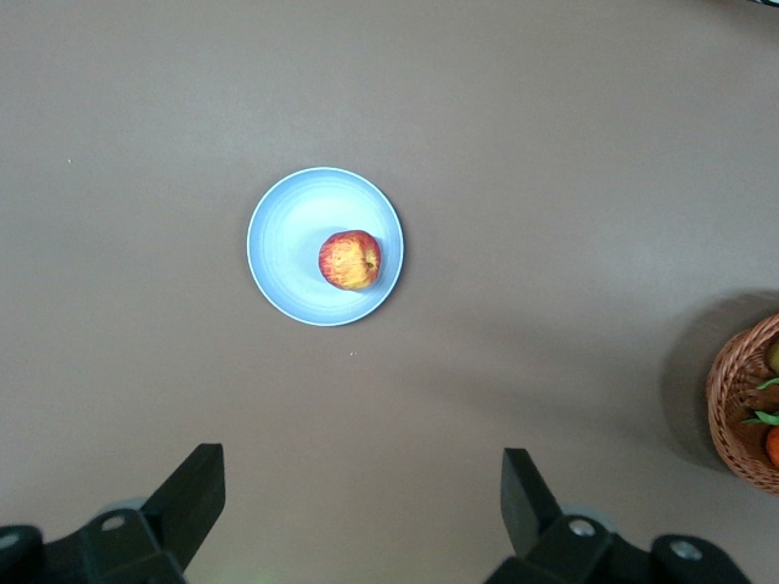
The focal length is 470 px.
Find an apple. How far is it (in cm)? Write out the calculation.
Location: (351, 258)
Edges: (319, 260), (380, 260)
Size in the image = 380 - 319 = 61 px
True size ≈ 7.2 cm
Distance = focal length × true size / size in the image = 470 × 7.2 / 61 = 55.5 cm
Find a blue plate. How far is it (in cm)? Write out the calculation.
Location: (286, 256)
Edges: (262, 199), (389, 295)
Size in the image = √((389 - 262)² + (295 - 199)²) = 159 px
True size ≈ 20.2 cm
Distance = focal length × true size / size in the image = 470 × 20.2 / 159 = 59.7 cm
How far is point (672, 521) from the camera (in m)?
0.642
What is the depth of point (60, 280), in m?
0.647
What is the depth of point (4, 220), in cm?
64.0
